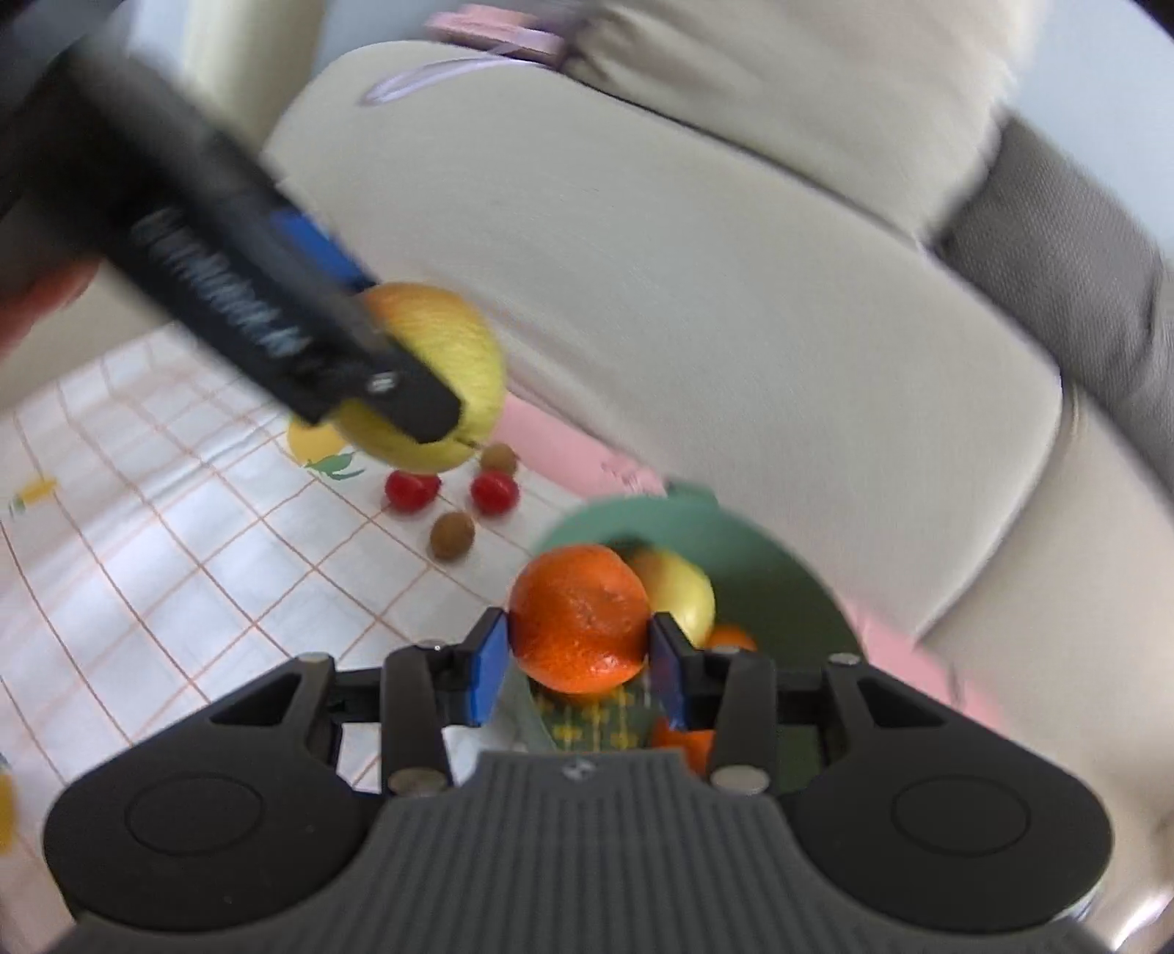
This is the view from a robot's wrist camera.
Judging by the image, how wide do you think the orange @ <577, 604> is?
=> 0.035 metres or so.
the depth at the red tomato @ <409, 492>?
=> Depth: 0.318 metres.
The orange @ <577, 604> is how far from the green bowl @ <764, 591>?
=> Around 0.209 metres.
